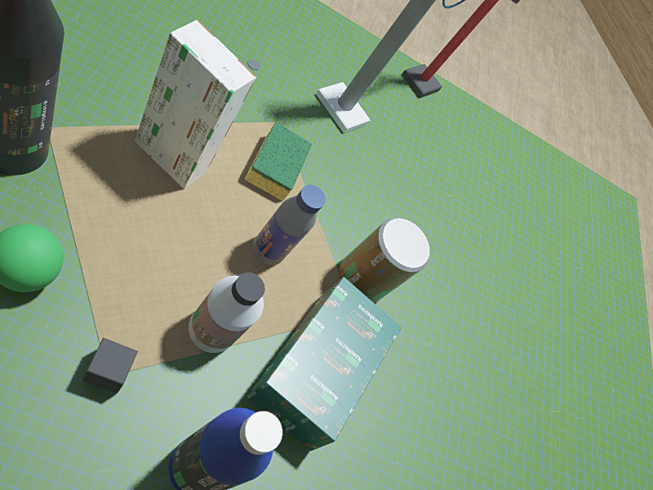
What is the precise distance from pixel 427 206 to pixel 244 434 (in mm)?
560

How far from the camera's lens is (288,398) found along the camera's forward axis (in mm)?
604

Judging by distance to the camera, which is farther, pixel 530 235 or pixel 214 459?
pixel 530 235

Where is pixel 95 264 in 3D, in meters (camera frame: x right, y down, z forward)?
(-0.251, 0.021, 0.639)

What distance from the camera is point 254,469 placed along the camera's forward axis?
18.79 inches

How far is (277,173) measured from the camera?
0.768 meters

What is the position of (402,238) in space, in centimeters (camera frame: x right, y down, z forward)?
(9.2, -0.7, 70.9)

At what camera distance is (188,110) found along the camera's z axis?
63.8cm

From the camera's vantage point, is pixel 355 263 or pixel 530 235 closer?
pixel 355 263

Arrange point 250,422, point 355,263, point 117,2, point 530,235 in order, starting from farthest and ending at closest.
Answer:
point 530,235, point 117,2, point 355,263, point 250,422

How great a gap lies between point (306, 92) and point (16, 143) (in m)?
0.444

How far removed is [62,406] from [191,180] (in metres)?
0.297

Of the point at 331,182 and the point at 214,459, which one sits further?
the point at 331,182

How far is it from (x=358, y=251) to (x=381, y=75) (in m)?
0.413

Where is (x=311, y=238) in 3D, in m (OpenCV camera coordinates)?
(-0.020, -0.009, 0.788)

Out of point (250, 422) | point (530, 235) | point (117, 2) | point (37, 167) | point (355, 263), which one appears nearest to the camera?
point (250, 422)

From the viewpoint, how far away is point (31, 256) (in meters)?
0.550

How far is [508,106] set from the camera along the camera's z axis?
2398 millimetres

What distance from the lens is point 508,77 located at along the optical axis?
250.0cm

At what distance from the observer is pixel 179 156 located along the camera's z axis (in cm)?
69.7

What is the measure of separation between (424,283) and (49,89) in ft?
1.752

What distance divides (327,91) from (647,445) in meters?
0.734

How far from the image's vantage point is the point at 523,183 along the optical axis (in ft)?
3.481
